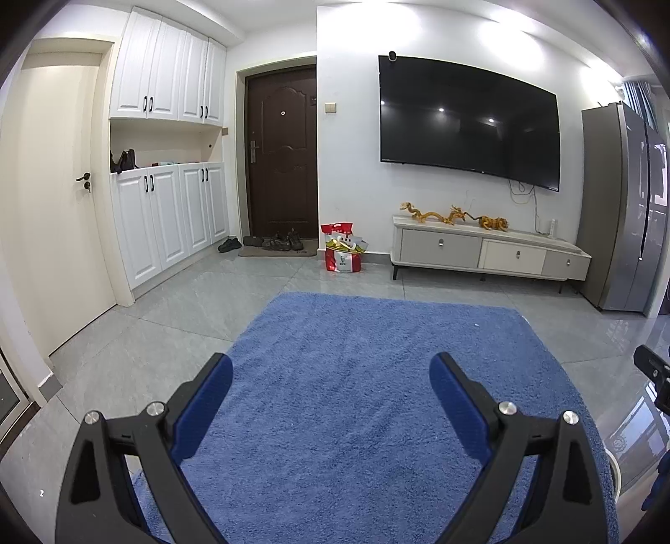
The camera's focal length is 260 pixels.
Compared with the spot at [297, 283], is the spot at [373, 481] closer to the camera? Yes.
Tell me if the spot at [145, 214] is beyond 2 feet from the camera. Yes.
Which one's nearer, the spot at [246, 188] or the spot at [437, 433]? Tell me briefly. the spot at [437, 433]
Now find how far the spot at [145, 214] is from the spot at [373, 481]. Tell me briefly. Around 7 feet.
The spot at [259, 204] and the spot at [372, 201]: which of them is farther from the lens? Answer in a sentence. The spot at [259, 204] is the farther one.
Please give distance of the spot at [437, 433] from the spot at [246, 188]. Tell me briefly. Around 9 feet, point to point.
